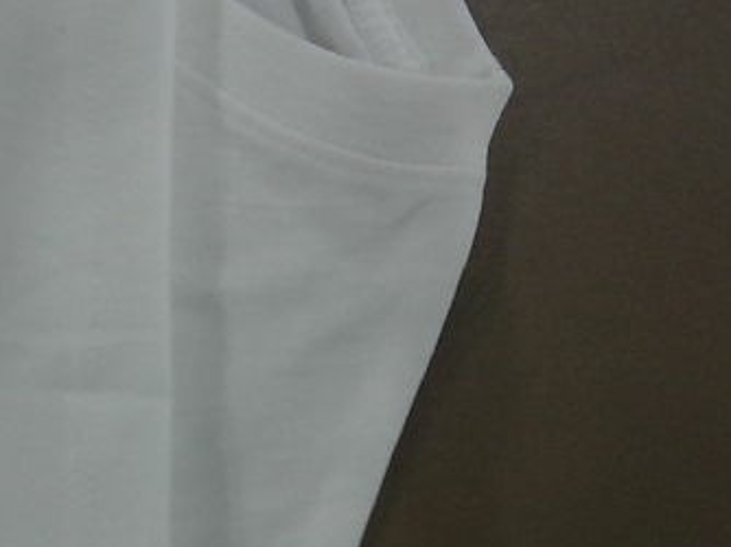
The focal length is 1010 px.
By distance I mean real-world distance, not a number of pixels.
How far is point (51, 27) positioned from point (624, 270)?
14.1 cm

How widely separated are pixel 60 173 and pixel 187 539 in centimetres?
8.2

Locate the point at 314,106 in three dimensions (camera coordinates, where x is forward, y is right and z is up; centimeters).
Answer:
(23.5, -1.2, 3.8)

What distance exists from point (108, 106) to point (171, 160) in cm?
1.8

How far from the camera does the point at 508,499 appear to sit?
224 millimetres

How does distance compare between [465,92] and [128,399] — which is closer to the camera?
[128,399]

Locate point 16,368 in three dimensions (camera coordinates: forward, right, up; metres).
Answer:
(0.208, -0.072, -0.020)

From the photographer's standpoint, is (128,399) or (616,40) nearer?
(128,399)

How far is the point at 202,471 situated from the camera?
0.692ft

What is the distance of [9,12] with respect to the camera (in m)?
0.227

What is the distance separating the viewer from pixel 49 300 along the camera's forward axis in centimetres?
21.3

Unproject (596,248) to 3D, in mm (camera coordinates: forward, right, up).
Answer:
(242, 55, 6)

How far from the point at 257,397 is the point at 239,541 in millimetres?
31

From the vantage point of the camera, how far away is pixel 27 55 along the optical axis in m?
0.225

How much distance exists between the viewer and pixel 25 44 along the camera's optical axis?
0.740ft

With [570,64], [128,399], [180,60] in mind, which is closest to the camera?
[128,399]

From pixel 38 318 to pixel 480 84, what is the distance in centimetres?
11.4

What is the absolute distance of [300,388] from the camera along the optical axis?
0.720 feet

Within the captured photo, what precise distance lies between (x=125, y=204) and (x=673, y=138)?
133 millimetres

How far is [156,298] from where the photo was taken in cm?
21.8

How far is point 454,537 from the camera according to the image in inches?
8.64

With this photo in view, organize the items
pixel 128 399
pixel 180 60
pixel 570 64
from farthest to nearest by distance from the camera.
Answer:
pixel 570 64
pixel 180 60
pixel 128 399
